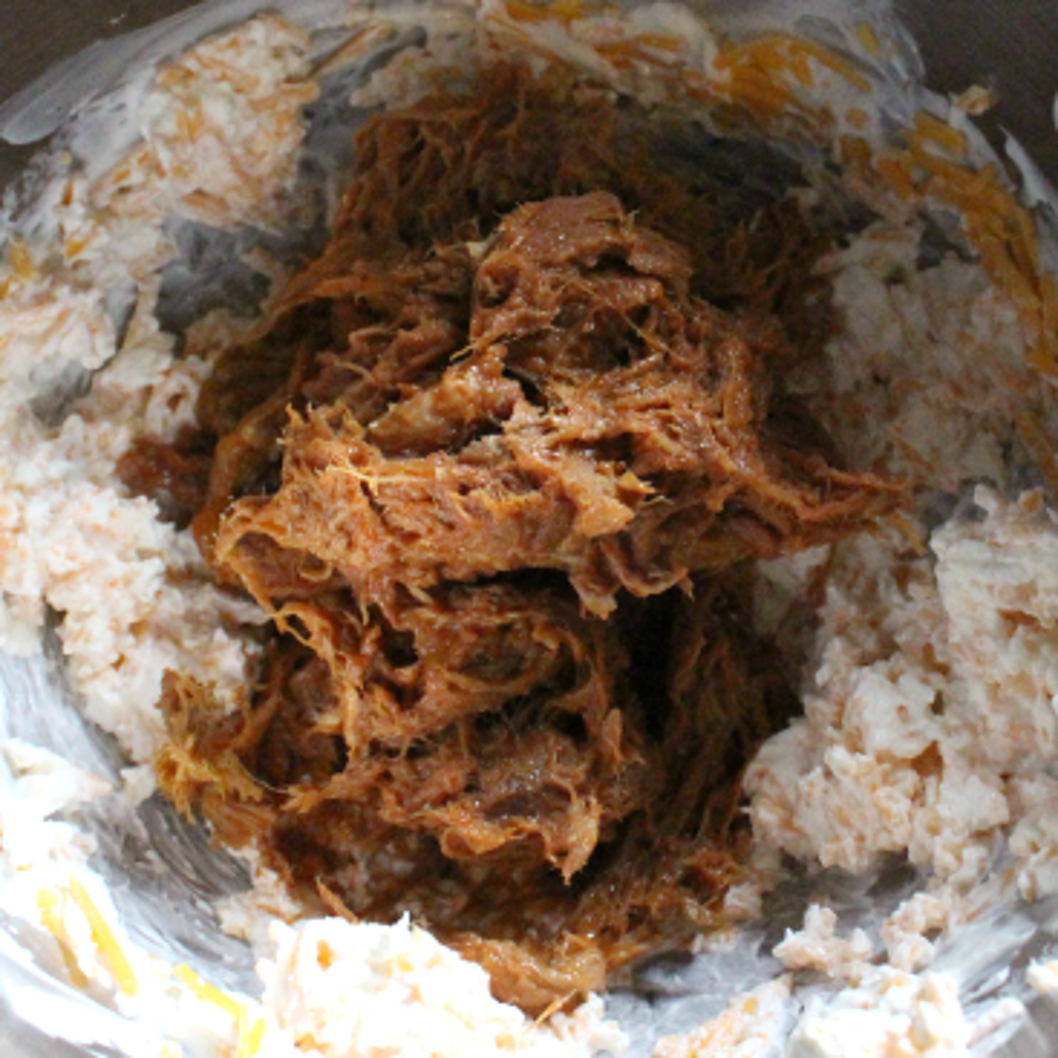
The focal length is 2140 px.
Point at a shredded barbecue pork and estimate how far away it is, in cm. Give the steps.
Pixel: (511, 537)
Opposite edges: (459, 944), (563, 87)
Apparent size = sqrt((563 - 459)^2 + (944 - 87)^2) = 863 px
Real size ≈ 12.0 cm
Distance from the camera = focal length * real size / apparent size = 2140 * 12.0 / 863 = 29.8 cm
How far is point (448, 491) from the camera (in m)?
0.28
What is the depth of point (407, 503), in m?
0.28
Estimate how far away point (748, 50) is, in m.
0.30
